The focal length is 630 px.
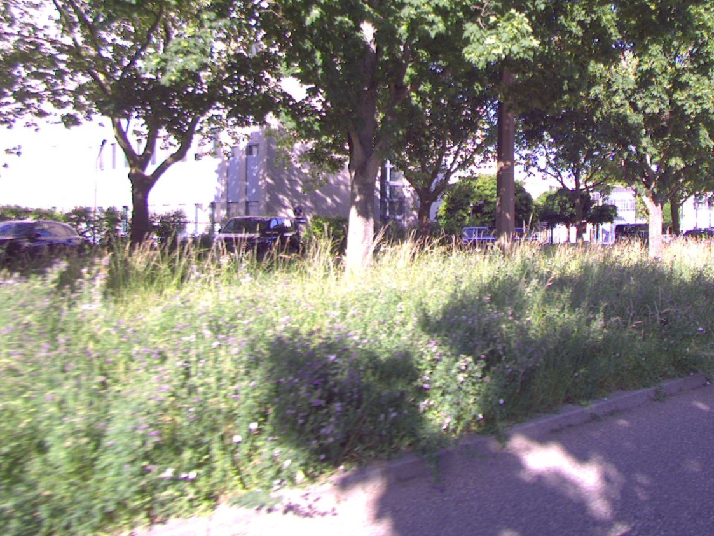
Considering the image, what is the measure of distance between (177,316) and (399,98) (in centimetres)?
860

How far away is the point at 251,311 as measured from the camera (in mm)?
5726

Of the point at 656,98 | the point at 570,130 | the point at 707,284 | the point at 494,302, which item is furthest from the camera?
the point at 570,130

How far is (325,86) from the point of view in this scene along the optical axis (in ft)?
37.5

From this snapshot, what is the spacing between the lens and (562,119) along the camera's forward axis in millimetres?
18776

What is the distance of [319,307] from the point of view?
526 cm

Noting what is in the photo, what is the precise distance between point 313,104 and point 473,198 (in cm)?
3353

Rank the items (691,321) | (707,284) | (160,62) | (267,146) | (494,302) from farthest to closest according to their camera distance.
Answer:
(267,146), (160,62), (707,284), (691,321), (494,302)

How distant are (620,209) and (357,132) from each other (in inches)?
1726

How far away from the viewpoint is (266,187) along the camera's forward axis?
117 feet

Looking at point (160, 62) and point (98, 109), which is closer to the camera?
point (160, 62)

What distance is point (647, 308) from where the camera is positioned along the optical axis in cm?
597

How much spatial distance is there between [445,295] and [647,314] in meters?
2.02

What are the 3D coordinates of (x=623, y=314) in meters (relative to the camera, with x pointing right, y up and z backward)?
(2.59, -0.44, -5.93)

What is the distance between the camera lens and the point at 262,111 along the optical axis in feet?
48.3

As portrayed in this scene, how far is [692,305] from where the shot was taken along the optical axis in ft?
20.4

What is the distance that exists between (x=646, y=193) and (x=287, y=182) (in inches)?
857

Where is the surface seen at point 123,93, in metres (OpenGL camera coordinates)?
(-4.29, 3.13, -12.15)

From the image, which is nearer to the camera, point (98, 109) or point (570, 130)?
point (98, 109)

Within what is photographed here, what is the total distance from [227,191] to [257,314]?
109 feet

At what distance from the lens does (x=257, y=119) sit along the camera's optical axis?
49.1 ft

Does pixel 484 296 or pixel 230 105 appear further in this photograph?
pixel 230 105

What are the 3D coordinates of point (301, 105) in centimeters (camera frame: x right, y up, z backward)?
(-107, 303, -1228)
